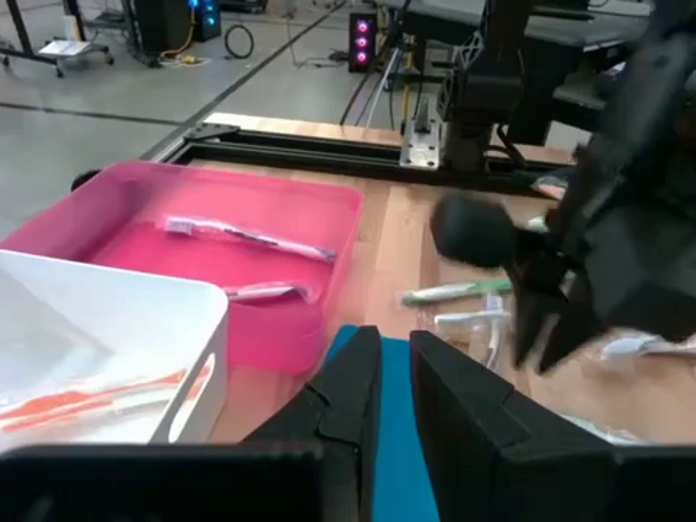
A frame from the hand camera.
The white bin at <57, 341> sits 35.0 centimeters from the camera.
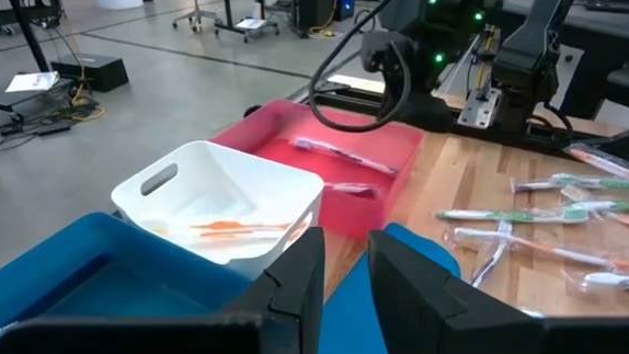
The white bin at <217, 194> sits 47.2 centimeters from the camera.
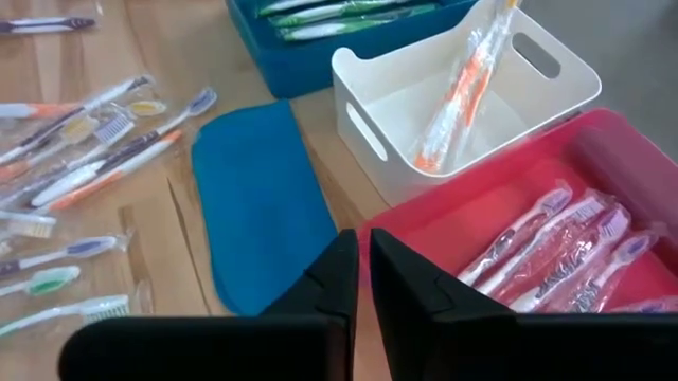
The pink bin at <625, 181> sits 29.5 centimeters from the camera.
